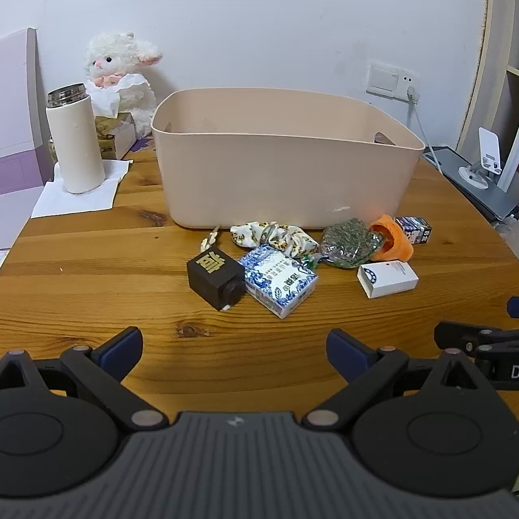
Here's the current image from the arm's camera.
1. Which side of centre, left or right, is the only one the orange toy is present in?
right
2. Is it accurate to tell a viewer of this photo that the patterned scrunchie sits on the left side of the white thermos?
no
3. Pulling the plush lamb toward the side edge of the photo it's closest to: right or left?
left
